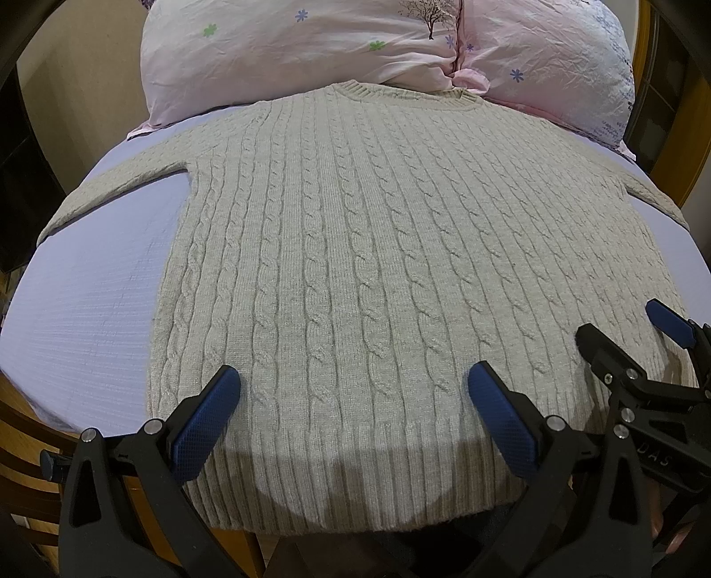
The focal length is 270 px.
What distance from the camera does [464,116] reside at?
23.8cm

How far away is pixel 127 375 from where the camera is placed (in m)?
0.108

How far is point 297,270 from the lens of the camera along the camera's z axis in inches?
5.28

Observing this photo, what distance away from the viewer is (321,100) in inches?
9.90

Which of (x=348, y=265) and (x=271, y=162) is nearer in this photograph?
(x=348, y=265)

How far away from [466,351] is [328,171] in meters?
0.144

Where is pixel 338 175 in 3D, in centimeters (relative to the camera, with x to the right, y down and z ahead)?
(-0.8, -7.8, 17.3)

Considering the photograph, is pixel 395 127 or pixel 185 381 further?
pixel 395 127

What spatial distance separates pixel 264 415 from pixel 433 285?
0.097 metres

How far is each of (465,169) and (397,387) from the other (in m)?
0.166

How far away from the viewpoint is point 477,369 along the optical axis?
0.098 metres

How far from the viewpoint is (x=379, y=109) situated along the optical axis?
236 mm

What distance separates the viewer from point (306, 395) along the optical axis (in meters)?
0.104

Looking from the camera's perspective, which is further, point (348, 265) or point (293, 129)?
point (293, 129)

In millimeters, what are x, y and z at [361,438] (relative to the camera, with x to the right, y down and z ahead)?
(4, 57, 94)

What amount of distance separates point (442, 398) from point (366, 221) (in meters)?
0.100

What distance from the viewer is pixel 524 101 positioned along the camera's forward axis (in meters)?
0.305
